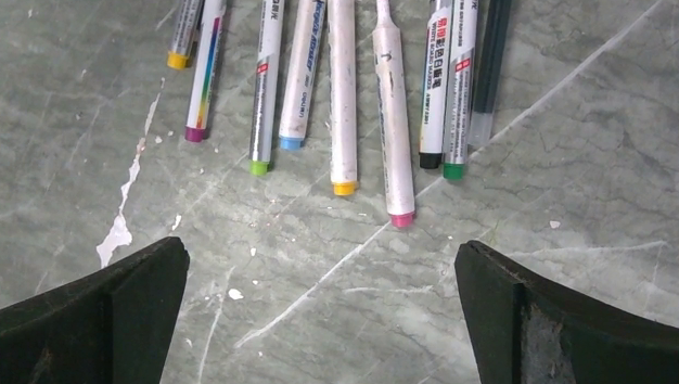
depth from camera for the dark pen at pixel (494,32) approximately 20.3 centimetres
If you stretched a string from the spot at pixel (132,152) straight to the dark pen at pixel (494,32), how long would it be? approximately 20.1 centimetres
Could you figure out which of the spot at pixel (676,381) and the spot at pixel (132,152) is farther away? the spot at pixel (132,152)
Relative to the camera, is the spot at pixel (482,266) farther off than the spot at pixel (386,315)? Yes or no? no
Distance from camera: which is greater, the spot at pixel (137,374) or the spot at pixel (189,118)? the spot at pixel (189,118)
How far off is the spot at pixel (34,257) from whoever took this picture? approximately 29.9 centimetres
